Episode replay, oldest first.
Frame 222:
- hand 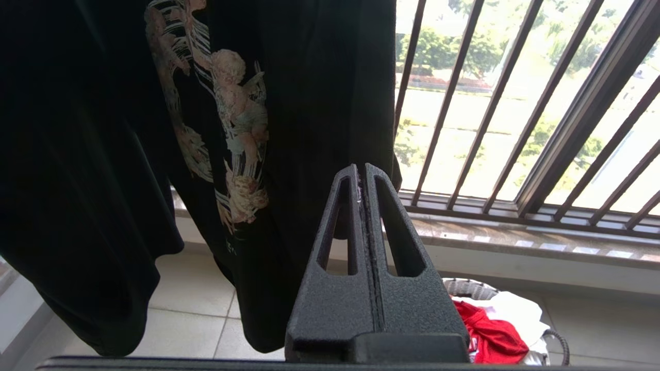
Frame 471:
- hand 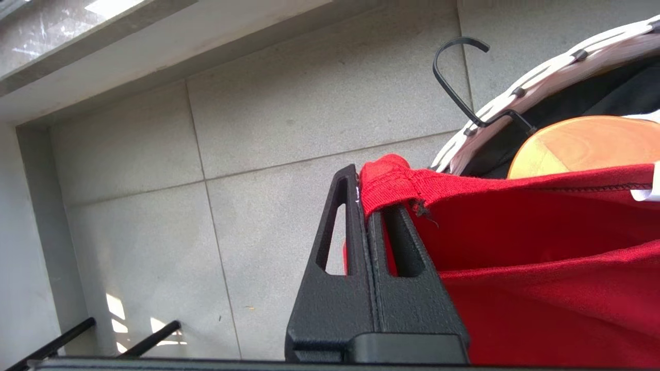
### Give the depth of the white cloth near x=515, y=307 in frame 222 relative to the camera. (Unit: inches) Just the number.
35.8

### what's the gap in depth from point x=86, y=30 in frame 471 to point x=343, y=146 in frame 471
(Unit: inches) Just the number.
6.8

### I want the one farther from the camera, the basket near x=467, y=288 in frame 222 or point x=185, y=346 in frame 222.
point x=185, y=346 in frame 222

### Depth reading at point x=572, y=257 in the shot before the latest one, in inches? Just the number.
46.7

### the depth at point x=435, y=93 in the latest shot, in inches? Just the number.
23.6

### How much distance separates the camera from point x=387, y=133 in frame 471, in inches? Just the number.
25.1

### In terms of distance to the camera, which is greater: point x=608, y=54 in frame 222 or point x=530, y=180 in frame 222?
point x=530, y=180 in frame 222

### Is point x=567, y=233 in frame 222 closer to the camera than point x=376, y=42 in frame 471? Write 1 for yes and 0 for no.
0

